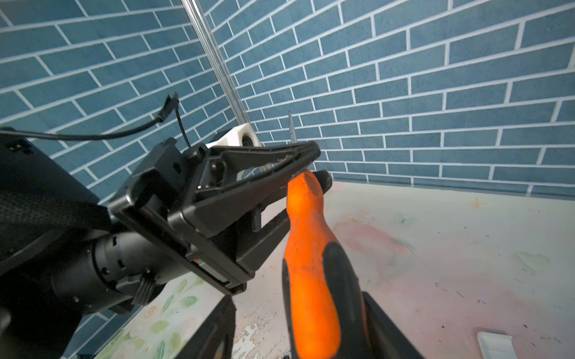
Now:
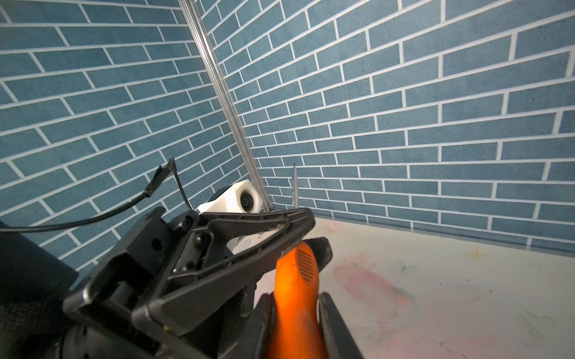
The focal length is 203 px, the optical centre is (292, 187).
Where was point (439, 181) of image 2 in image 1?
[442, 132]
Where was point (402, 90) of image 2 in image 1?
[407, 29]
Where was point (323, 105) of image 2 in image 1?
[321, 55]
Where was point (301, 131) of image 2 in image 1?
[297, 87]
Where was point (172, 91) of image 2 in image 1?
[157, 48]
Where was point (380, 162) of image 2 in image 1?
[381, 116]
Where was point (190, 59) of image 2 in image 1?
[172, 9]
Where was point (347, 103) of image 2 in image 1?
[346, 50]
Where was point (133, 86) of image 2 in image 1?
[114, 41]
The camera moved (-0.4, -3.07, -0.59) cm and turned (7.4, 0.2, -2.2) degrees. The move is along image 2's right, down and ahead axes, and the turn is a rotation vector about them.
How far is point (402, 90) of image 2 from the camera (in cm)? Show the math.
Match in image 1: (407, 29)
Lens distortion: small, but non-square pixels can throw off triangulation
Depth by eye ≈ 42.6 cm
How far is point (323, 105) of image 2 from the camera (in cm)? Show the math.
Match in image 1: (321, 55)
Lens distortion: small, but non-square pixels can throw off triangulation
Depth by eye ≈ 54.6 cm
